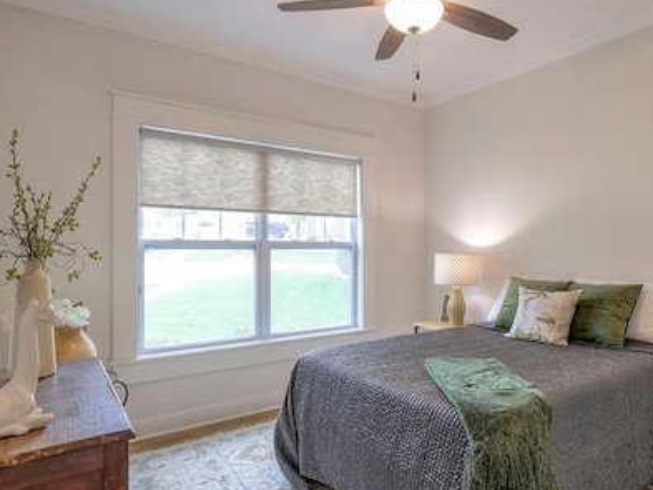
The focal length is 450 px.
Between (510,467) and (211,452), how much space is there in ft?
6.59

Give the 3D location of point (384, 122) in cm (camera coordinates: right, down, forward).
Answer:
(56, -113, 416)

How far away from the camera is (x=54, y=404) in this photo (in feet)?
4.48

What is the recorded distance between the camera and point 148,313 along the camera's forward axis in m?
3.24

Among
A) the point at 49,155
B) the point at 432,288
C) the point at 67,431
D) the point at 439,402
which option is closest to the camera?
the point at 67,431

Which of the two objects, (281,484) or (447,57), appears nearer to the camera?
(281,484)

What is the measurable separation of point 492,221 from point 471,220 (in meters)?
0.24

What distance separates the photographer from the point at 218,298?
11.4ft

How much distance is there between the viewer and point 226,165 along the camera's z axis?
3.43 metres

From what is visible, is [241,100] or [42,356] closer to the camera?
[42,356]

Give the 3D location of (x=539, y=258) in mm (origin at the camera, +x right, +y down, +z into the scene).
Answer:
(1642, 103, 3287)

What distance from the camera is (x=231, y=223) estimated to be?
354cm

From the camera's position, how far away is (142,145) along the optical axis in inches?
125

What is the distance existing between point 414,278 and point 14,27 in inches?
133

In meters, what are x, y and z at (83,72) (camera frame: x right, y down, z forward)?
(-1.45, -1.05, 3.01)

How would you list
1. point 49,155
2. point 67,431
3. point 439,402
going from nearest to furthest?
point 67,431 < point 439,402 < point 49,155

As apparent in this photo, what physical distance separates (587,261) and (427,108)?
86.2 inches

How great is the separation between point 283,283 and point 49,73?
6.58ft

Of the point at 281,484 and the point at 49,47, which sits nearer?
the point at 281,484

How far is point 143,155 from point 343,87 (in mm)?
1695

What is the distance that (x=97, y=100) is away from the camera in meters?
3.03

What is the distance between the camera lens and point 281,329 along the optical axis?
3.71m

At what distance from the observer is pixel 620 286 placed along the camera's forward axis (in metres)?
2.52
